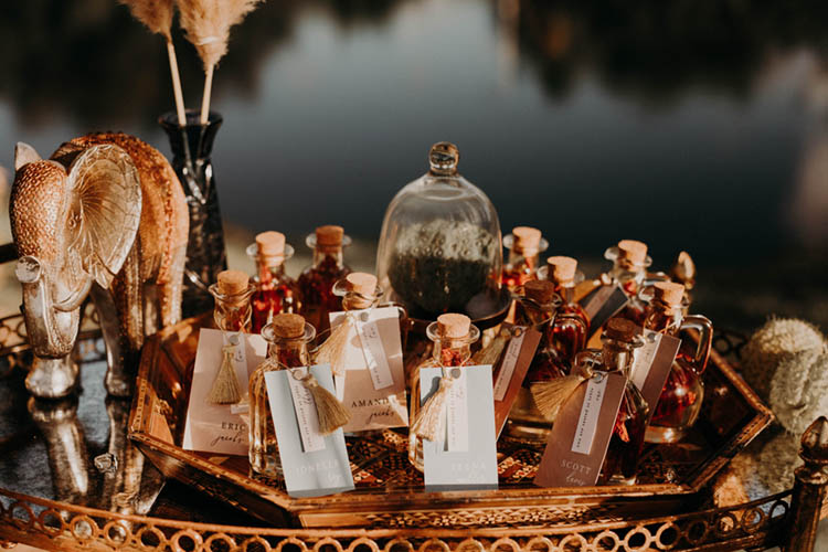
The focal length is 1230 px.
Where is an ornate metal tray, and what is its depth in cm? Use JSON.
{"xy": [403, 485], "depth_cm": 88.1}
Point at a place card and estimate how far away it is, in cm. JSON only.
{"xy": [305, 436], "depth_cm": 83.4}
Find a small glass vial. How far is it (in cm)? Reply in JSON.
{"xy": [629, 403], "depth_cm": 85.6}
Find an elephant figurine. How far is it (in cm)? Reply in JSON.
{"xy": [97, 253], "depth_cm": 90.1}
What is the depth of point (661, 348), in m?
0.904
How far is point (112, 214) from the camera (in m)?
0.900
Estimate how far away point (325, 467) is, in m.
0.835
